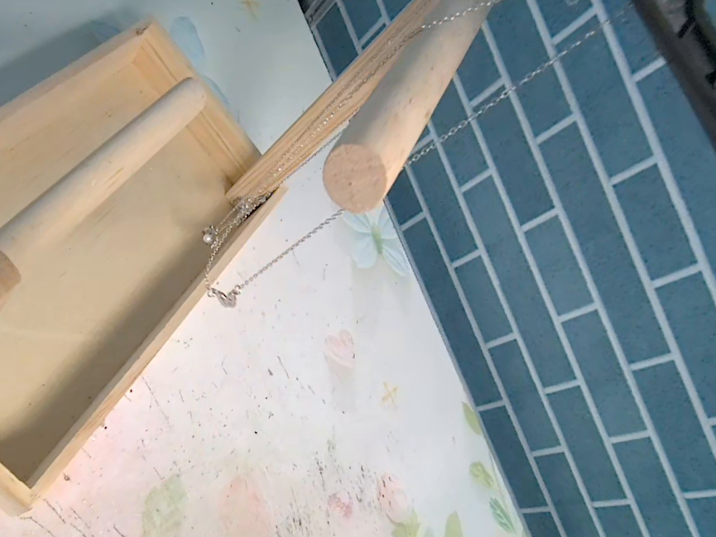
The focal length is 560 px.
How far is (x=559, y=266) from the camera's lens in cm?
59.7

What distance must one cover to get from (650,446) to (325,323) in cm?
34.2

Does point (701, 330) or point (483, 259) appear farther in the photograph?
point (483, 259)

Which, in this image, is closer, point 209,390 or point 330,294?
point 209,390

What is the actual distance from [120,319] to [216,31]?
28.7 centimetres

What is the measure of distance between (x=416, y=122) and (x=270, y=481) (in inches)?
11.45

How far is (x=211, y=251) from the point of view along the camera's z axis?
421 mm

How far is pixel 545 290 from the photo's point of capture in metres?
0.609

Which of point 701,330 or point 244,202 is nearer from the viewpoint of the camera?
point 244,202

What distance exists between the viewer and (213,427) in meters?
0.366

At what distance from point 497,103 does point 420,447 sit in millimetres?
316

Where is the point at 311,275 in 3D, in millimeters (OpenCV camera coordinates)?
(-44, 9, 499)

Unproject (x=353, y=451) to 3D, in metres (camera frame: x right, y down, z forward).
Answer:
(-0.005, 0.145, 0.457)

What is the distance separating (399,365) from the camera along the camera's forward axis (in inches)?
21.45

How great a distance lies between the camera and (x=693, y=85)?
0.530ft

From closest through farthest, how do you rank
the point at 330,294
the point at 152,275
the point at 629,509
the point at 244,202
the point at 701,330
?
the point at 152,275
the point at 244,202
the point at 330,294
the point at 701,330
the point at 629,509

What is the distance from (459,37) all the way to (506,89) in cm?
40.5

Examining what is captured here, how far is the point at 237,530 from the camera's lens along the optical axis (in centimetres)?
35.0

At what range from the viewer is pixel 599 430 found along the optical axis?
60.3 cm

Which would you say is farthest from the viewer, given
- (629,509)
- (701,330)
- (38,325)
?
(629,509)

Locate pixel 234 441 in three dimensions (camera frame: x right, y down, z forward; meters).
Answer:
(-0.088, 0.115, 0.374)

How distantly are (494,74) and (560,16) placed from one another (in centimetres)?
6.3

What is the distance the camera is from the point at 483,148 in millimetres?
619
